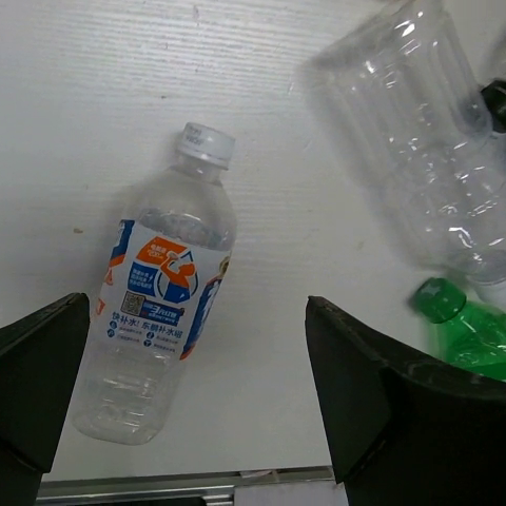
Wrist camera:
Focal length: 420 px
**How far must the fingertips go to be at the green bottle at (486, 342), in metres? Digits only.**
0.255

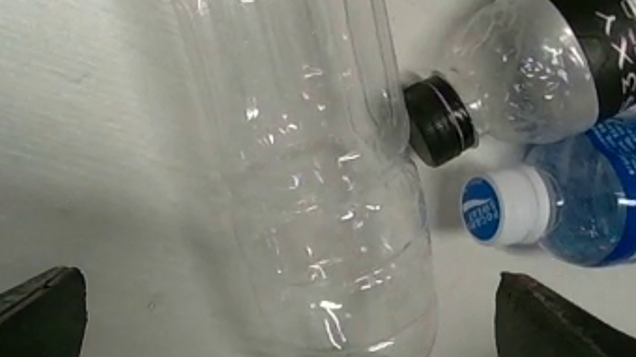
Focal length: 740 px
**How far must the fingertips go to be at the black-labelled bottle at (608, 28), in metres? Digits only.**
0.168

